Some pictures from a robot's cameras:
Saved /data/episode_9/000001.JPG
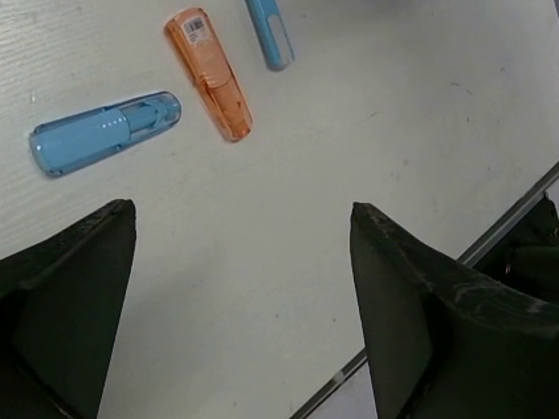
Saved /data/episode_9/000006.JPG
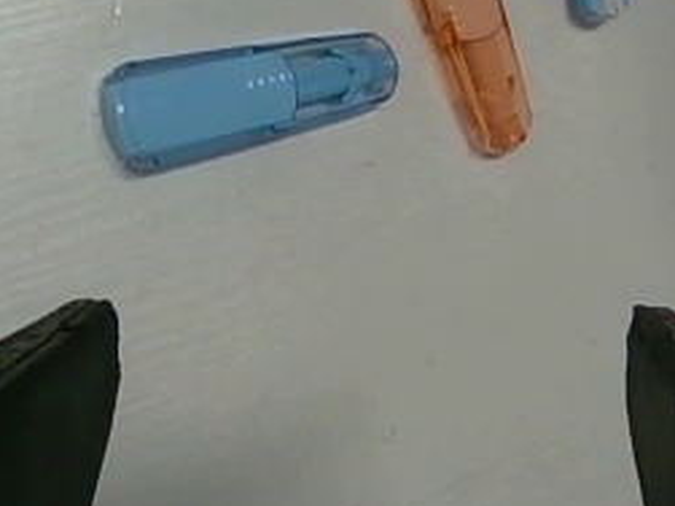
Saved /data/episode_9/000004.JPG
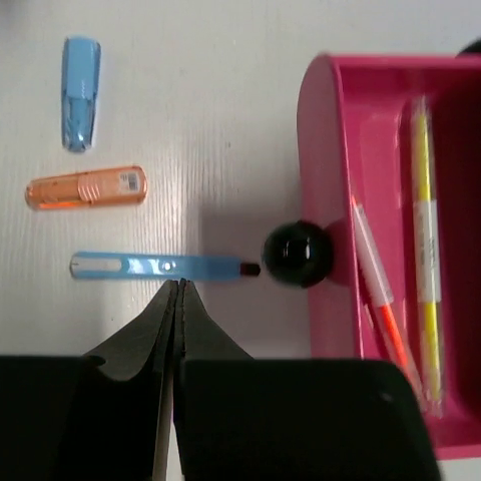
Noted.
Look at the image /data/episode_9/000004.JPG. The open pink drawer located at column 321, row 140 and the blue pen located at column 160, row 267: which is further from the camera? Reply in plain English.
Between the open pink drawer located at column 321, row 140 and the blue pen located at column 160, row 267, the object deeper in the scene is the blue pen.
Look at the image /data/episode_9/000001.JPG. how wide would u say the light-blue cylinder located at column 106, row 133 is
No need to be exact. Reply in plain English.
The estimated width of the light-blue cylinder located at column 106, row 133 is 3 centimetres.
